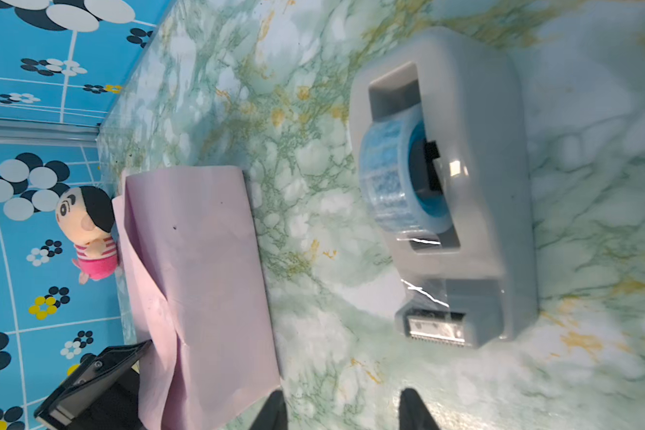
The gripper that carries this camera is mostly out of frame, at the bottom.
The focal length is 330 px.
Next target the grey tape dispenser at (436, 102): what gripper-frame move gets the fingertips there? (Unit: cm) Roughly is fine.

right by 3 centimeters, up by 7 centimeters and forward by 5 centimeters

